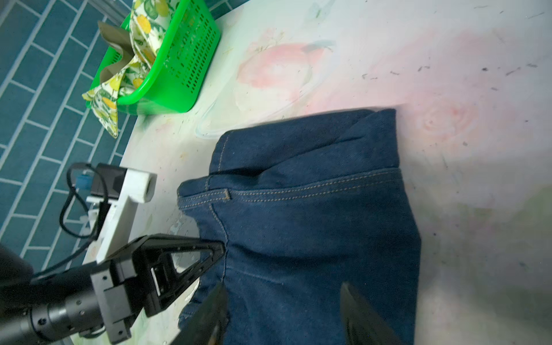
From where the fingers are now, what move reaches the green basket at [167, 92]? Give all three directions. Round it. -> left by 20cm, then up by 6cm, then forward by 32cm
Is the gap between the fingertips and the denim at [300, 198] smaller than 20cm? -> yes
